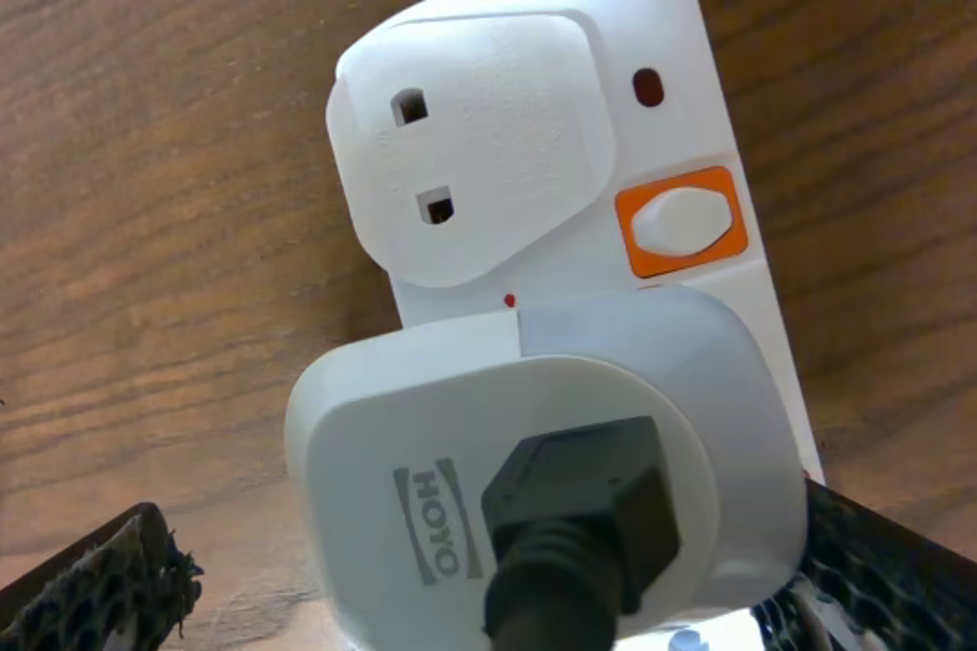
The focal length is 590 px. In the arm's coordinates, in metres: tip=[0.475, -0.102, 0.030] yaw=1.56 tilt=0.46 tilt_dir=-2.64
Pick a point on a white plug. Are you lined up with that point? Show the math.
White plug: pixel (471, 416)
Where the gripper would land: (427, 537)
Error right in the picture ~ 0.010 m
Error up in the picture ~ 0.023 m
Picture right, in the arm's axes = (cos(yaw), sin(yaw)) = (cos(1.56), sin(1.56)) = (0.011, 1.000)
Picture up, in the arm's axes = (-sin(yaw), cos(yaw)) = (-1.000, 0.011)
Move = error right * picture right + error up * picture up = 0.010 * (0.011, 1.000) + 0.023 * (-1.000, 0.011) = (-0.023, 0.010) m
Goal = tip + move = (0.475, -0.102) + (-0.023, 0.010) = (0.452, -0.092) m
Distance to move = sqrt((-0.023)**2 + 0.010**2) = 0.025 m
Lined up (within 0.02 m)? 0.025 >= 0.02, so no
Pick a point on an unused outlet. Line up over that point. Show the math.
Unused outlet: pixel (471, 145)
Where the gripper would land: (427, 537)
Error right in the picture ~ 0.004 m
Error up in the picture ~ 0.066 m
Picture right, in the arm's axes = (cos(yaw), sin(yaw)) = (cos(1.56), sin(1.56)) = (0.011, 1.000)
Picture up, in the arm's axes = (-sin(yaw), cos(yaw)) = (-1.000, 0.011)
Move = error right * picture right + error up * picture up = 0.004 * (0.011, 1.000) + 0.066 * (-1.000, 0.011) = (-0.066, 0.005) m
Goal = tip + move = (0.475, -0.102) + (-0.066, 0.005) = (0.409, -0.097) m
Distance to move = sqrt((-0.066)**2 + 0.005**2) = 0.066 m
Already lined up (within 0.02 m)? 0.066 >= 0.02, so no
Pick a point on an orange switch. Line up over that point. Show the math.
Orange switch: pixel (682, 223)
Where the gripper would land: (427, 537)
Error right in the picture ~ 0.040 m
Error up in the picture ~ 0.051 m
Picture right, in the arm's axes = (cos(yaw), sin(yaw)) = (cos(1.56), sin(1.56)) = (0.011, 1.000)
Picture up, in the arm's axes = (-sin(yaw), cos(yaw)) = (-1.000, 0.011)
Move = error right * picture right + error up * picture up = 0.040 * (0.011, 1.000) + 0.051 * (-1.000, 0.011) = (-0.051, 0.041) m
Goal = tip + move = (0.475, -0.102) + (-0.051, 0.041) = (0.424, -0.061) m
Distance to move = sqrt((-0.051)**2 + 0.041**2) = 0.065 m
Already lined up (within 0.02 m)? 0.065 >= 0.02, so no
